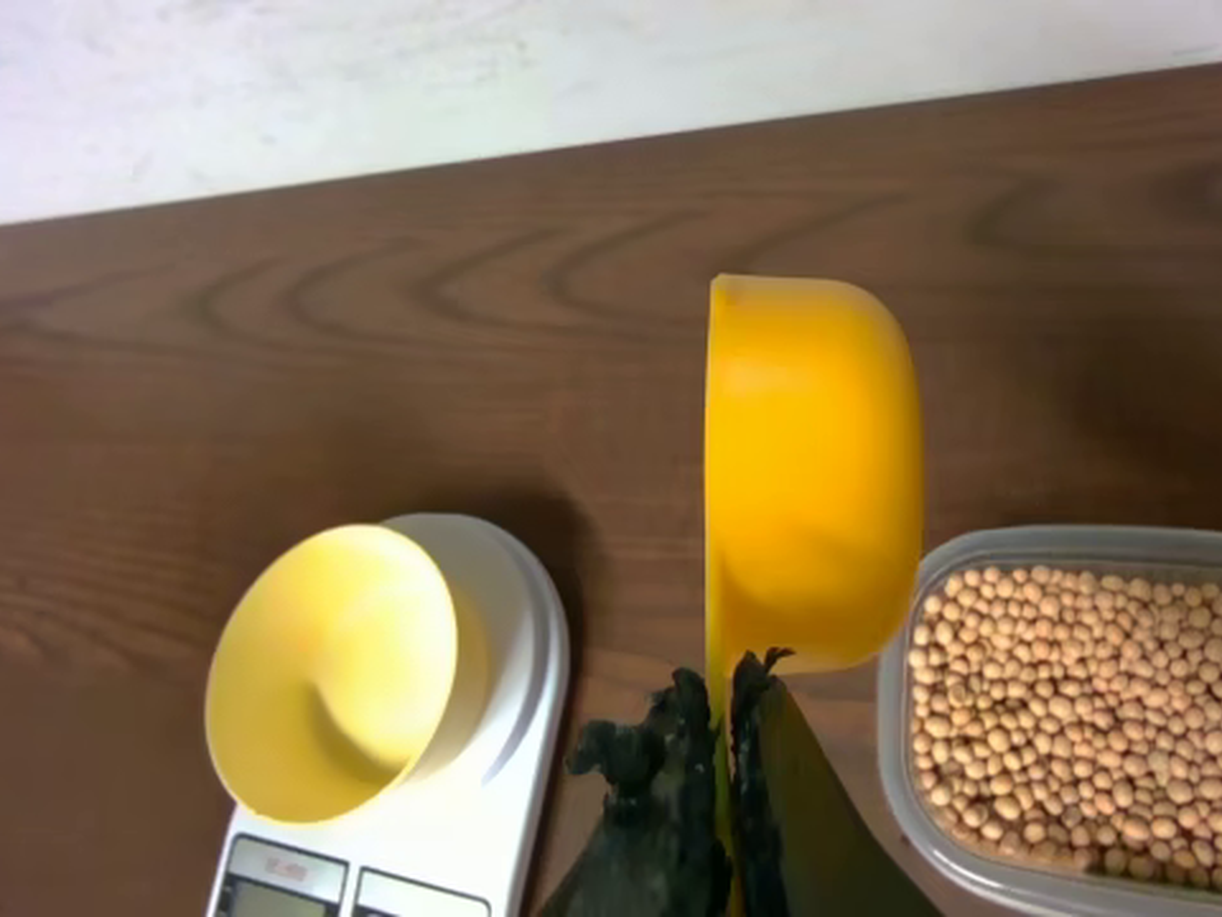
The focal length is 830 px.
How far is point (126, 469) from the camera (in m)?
0.536
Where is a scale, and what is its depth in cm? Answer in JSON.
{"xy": [426, 854], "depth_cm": 34.9}
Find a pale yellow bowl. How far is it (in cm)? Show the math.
Pixel: (344, 678)
Endpoints: (275, 561), (391, 785)
Size in the image = sqrt((391 - 275)**2 + (785 - 561)**2) = 252 px
Real size ~ 10.8 cm
Depth = focal length * real size / size in the image = 830 * 10.8 / 252 = 35.6 cm
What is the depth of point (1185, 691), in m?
0.271
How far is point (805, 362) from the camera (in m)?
0.104
